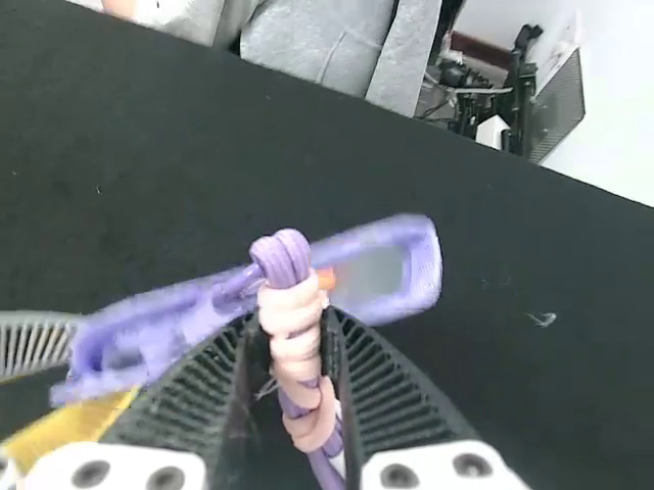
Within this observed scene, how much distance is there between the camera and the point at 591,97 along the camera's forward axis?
115.2 cm

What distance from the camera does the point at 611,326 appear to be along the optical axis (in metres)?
0.411

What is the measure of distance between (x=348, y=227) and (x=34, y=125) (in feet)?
0.937

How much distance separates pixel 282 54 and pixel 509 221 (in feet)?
1.070

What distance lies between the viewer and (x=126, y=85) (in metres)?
0.440

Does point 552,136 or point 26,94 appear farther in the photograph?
point 552,136

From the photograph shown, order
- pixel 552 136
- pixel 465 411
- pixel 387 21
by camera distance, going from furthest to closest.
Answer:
pixel 552 136 → pixel 387 21 → pixel 465 411

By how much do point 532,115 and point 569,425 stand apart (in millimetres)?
1251

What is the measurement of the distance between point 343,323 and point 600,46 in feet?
4.578

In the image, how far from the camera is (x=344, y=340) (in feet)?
0.371

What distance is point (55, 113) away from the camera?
408mm

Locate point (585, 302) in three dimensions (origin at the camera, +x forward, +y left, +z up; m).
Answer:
(0.418, -0.224, -0.052)

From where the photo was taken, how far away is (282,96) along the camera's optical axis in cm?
47.5

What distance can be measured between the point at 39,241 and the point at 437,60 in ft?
5.834

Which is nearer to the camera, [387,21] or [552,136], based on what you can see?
[387,21]

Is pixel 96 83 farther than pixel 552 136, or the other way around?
pixel 552 136

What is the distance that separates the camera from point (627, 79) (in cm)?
102.3

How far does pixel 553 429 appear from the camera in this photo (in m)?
0.354

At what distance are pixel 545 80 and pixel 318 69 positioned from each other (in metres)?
1.163

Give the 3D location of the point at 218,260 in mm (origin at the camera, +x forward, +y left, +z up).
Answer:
(369, 95, -12)

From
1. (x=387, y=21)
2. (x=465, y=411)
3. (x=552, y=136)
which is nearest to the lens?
(x=465, y=411)

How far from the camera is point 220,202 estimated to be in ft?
1.300

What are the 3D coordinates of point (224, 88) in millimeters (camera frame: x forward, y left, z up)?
(464, 113, 158)
